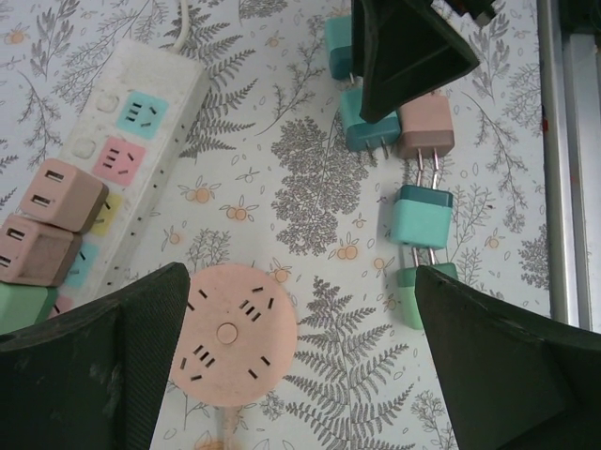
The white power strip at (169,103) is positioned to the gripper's left.
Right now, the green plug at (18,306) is 20.3 cm from the gripper tips.
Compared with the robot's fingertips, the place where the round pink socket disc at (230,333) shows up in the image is lower.
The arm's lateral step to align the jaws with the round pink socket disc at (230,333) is 4.9 cm to the left.
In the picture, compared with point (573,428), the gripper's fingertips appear higher.
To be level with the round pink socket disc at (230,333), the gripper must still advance 2.8 cm.
